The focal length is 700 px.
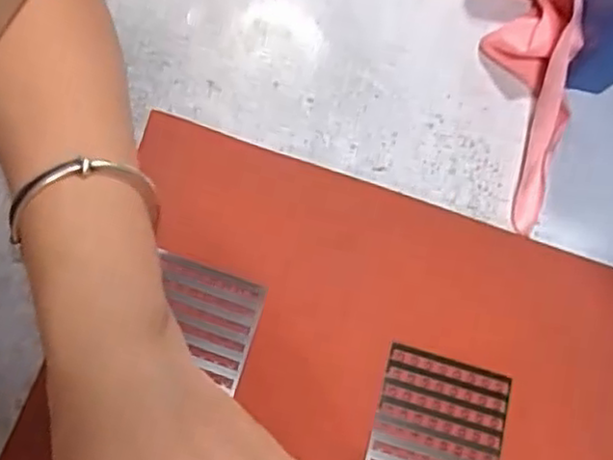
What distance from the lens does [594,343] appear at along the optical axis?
34.8 centimetres

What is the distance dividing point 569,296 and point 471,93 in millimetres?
115

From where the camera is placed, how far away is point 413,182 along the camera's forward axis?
36.2 cm

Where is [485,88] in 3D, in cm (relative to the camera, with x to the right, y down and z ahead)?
(9.3, -7.5, 38.9)

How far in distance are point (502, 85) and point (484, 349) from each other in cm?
14.7

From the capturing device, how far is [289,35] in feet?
1.227

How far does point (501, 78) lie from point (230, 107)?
147 millimetres

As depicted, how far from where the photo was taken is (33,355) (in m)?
0.294

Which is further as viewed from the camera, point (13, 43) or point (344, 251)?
point (344, 251)

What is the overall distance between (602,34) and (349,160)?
134mm

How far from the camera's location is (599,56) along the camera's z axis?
374 mm

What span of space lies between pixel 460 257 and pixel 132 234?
0.162 meters

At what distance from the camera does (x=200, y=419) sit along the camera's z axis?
241 millimetres

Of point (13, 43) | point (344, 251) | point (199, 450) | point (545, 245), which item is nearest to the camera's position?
point (199, 450)

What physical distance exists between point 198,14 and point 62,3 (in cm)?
10.5

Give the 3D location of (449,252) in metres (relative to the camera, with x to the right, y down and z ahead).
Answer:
(0.066, 0.011, 0.341)

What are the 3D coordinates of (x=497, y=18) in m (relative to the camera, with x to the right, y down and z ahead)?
(0.103, -0.116, 0.403)

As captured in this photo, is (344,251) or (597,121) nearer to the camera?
(344,251)

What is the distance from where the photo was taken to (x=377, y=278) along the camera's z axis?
326 mm

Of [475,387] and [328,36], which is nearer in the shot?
[475,387]

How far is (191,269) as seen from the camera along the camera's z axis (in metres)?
0.317

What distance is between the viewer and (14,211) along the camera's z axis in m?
0.259

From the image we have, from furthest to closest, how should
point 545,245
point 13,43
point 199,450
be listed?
point 545,245 > point 13,43 > point 199,450
